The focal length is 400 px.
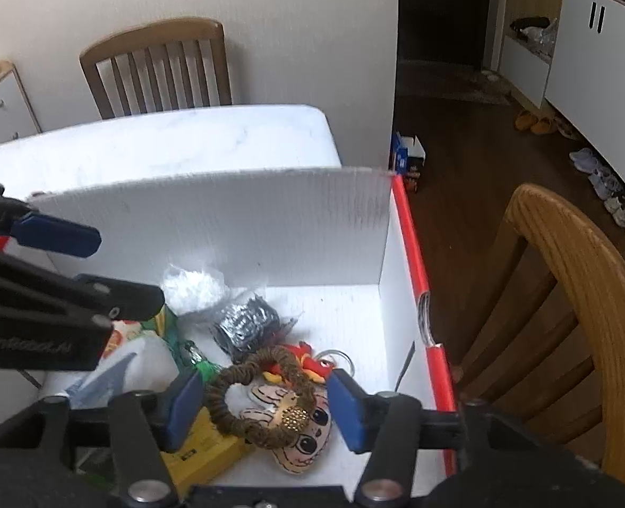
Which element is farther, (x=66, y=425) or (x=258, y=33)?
(x=258, y=33)

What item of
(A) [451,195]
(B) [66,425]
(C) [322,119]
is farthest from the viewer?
(A) [451,195]

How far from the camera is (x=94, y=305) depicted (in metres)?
0.127

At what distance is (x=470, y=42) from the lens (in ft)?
8.114

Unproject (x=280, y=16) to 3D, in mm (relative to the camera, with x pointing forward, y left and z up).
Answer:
(1042, 78, 720)

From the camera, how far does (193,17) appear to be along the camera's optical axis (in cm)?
95.2

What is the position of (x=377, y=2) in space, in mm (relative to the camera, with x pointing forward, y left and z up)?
(1022, -218, 765)

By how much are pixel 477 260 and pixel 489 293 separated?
92.8cm

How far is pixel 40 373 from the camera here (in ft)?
0.807

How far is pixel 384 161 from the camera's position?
4.810 feet

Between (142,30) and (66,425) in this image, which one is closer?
(66,425)

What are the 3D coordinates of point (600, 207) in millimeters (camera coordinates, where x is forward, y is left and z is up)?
(1590, -1456, 261)

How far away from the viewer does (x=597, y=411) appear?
0.287 meters

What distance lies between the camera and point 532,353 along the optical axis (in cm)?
41.6

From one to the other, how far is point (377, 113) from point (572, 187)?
3.871 feet

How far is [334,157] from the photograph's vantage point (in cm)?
44.8

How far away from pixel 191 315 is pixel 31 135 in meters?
1.356

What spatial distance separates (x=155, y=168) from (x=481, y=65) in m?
2.908

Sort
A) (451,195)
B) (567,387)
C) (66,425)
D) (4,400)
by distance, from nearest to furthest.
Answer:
(66,425), (4,400), (567,387), (451,195)

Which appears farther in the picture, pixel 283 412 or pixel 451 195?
pixel 451 195

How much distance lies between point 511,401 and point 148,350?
3.431ft

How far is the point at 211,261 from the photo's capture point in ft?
0.966

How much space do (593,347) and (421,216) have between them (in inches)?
48.67
